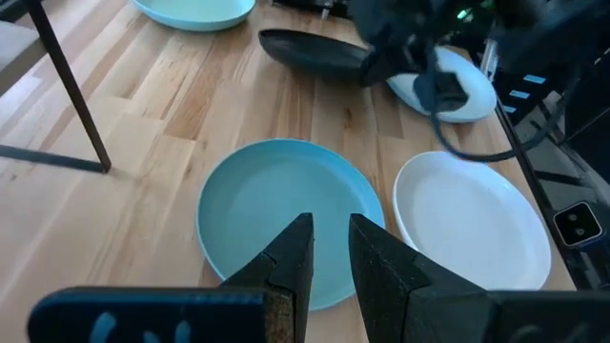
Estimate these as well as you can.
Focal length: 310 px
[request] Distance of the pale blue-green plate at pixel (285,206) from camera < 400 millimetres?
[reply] yes
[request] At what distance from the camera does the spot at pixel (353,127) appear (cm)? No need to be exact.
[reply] around 42 centimetres
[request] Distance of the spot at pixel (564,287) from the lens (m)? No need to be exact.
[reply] around 0.34 metres
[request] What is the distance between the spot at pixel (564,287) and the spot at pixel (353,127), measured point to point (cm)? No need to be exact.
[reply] around 31 centimetres
